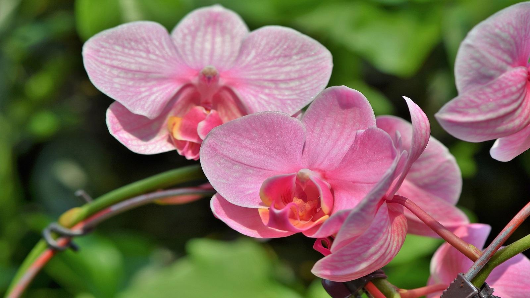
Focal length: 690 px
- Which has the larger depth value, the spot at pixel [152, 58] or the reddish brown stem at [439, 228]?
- the spot at pixel [152, 58]
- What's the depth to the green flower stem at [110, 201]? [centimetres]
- 27.8 centimetres
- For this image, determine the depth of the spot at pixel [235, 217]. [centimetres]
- 23.4 centimetres
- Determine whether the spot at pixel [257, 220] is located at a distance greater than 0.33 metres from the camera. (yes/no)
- no
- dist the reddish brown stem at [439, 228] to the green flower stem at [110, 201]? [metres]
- 0.132 metres
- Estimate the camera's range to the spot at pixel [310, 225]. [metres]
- 0.223 metres
